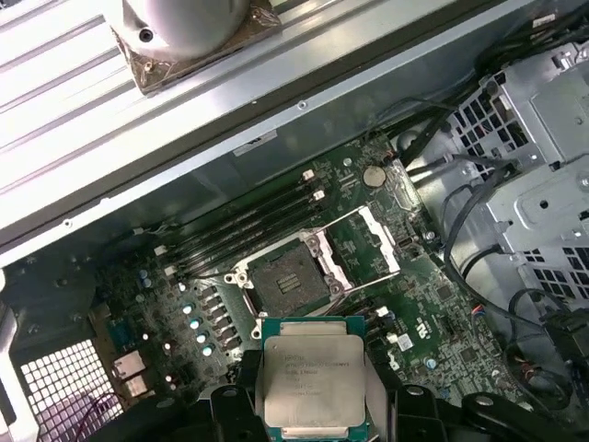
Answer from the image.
Input: Tell me which of the spot at pixel 127,427 and the spot at pixel 80,413 is more distant from the lens.
Output: spot at pixel 80,413
Input: What distance is the spot at pixel 472,69 from the camera at? Answer in cm. Just the number.
Output: 31.4
Input: Of the spot at pixel 57,267 and the spot at pixel 405,140, which sits deeper in the scene?
Output: spot at pixel 405,140
